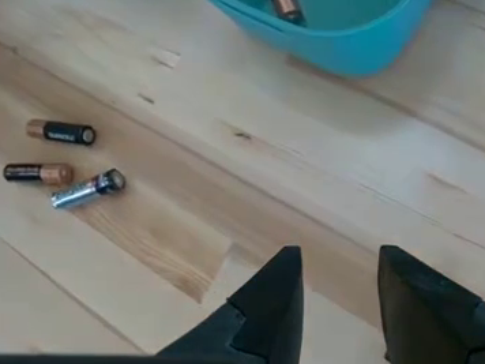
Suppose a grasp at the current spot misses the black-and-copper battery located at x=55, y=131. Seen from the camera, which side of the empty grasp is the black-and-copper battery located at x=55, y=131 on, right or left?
left
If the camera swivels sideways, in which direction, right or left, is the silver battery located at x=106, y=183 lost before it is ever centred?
right
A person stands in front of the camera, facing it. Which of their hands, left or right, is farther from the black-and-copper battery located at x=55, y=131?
left
